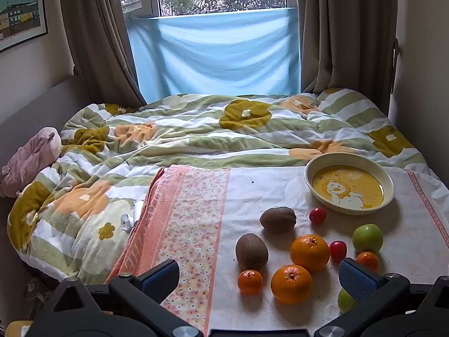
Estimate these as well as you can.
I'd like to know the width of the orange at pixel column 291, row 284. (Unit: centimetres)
My estimate is 5.9 centimetres.
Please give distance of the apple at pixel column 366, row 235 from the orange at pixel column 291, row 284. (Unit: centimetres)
They're about 15.2 centimetres apart.
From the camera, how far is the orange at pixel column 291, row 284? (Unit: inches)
12.8 inches, roughly.
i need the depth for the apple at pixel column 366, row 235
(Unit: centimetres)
Around 37.6 centimetres.
